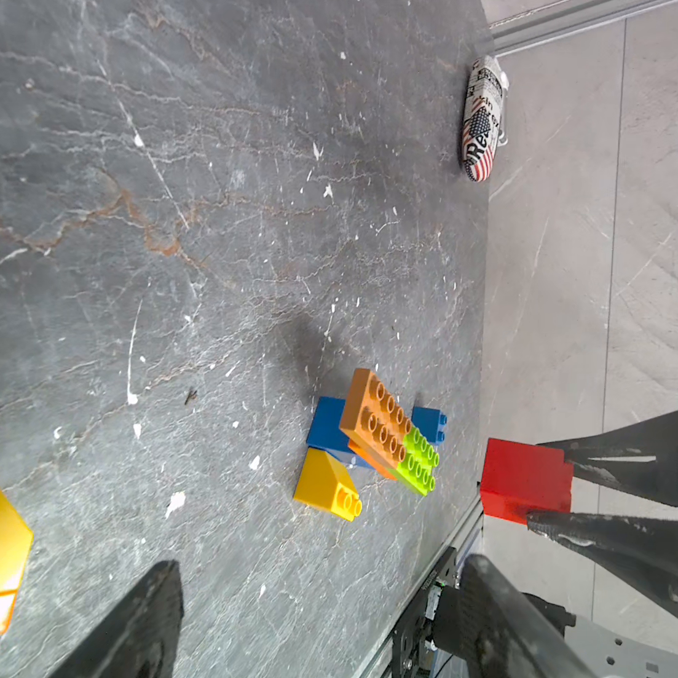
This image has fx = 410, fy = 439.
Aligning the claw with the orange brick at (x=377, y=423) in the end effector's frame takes 3.1 cm right and 4.2 cm down.
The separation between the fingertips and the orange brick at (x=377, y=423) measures 12.8 cm.
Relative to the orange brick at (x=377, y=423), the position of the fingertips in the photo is lower.
